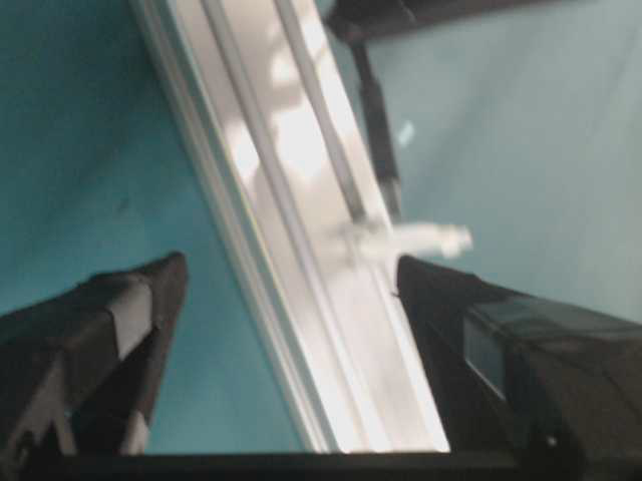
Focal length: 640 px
Of the two, point <423, 49> and point <610, 282>, which one is farther back? Point <610, 282>
If I'm looking through this camera, how far away is point <544, 282>? 35.0 centimetres
Depth estimate for point <158, 424>, please. 22.3 centimetres
Compute the depth of point <422, 70> in camera coordinates. 31.3 centimetres
Range to point <320, 174>? 23.8 centimetres
What's the depth of point <143, 113> in this frame? 23.0 centimetres
